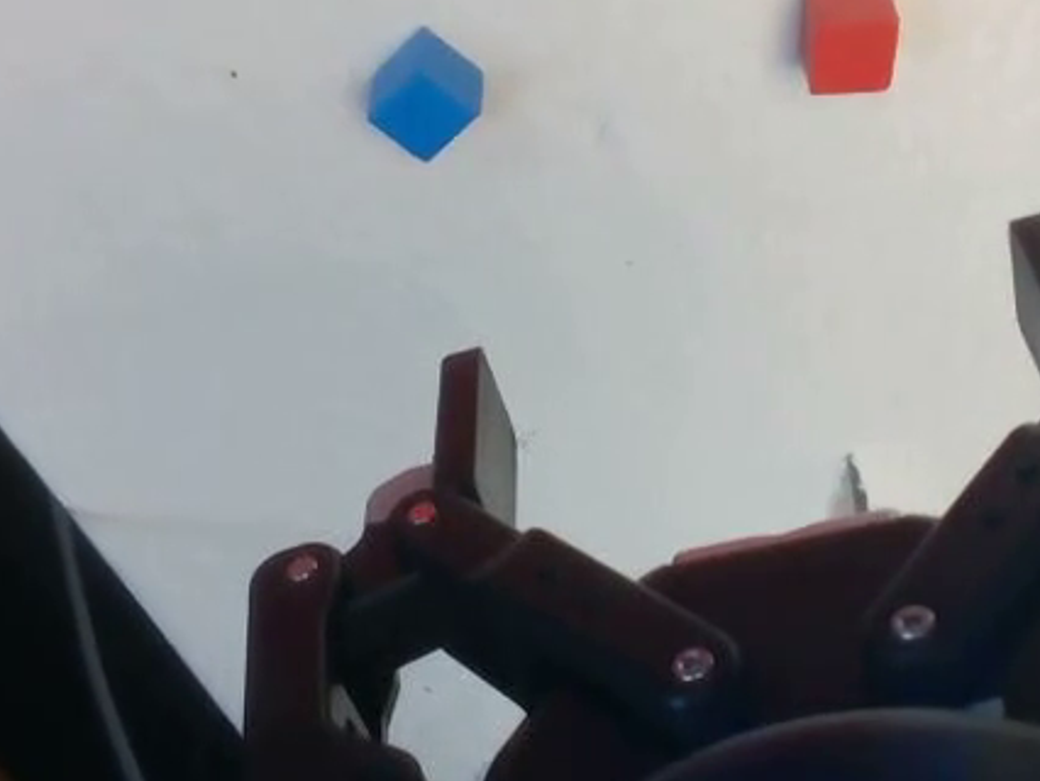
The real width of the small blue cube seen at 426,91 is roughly 1.6 inches.
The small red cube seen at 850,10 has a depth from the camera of 19.9 inches.
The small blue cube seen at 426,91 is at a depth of 20.6 inches.
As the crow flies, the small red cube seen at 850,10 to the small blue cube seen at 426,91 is 5.8 inches.
